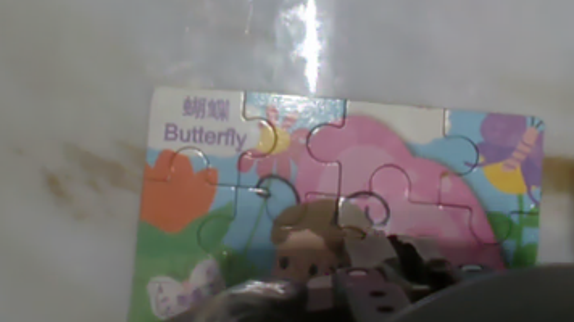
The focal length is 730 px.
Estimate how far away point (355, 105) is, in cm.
22.6
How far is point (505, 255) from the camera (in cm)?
22.1
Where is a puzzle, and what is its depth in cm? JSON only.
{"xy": [281, 171], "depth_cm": 22.4}
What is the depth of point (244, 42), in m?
0.229
